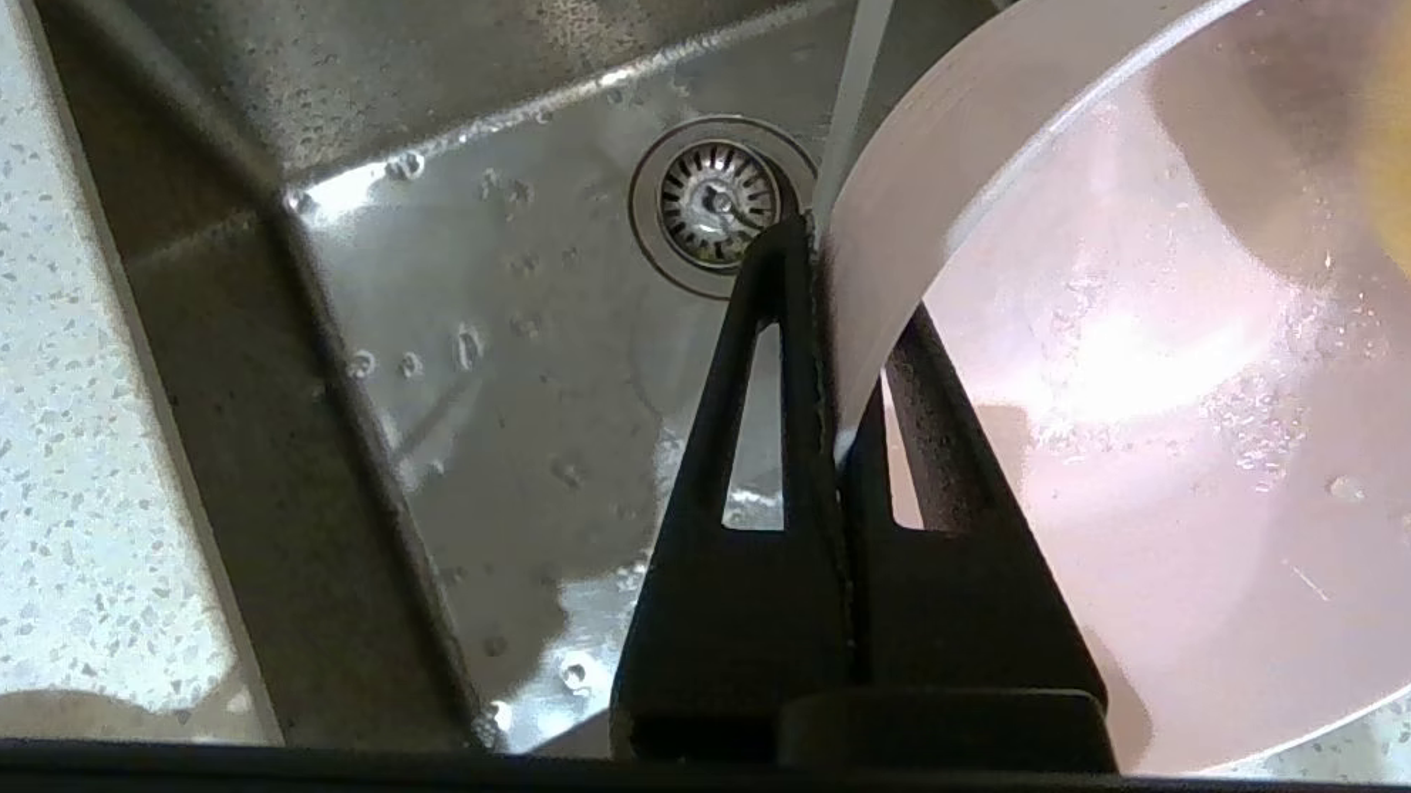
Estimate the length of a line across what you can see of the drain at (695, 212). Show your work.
True span: about 11.1 cm
Edges: (653, 262), (768, 128)
Span in the image = sqrt((768 - 653)^2 + (262 - 128)^2) = 177 px
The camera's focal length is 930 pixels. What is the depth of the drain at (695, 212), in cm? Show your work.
Distance from the camera = focal length * true span / span in the image = 930 * 11.1 / 177 = 58.3 cm
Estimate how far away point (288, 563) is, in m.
0.32
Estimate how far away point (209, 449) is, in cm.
29.9
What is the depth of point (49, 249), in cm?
28.1
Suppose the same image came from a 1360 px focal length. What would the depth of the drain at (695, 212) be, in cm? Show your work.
Distance from the camera = focal length * true span / span in the image = 1360 * 11.1 / 177 = 85.3 cm
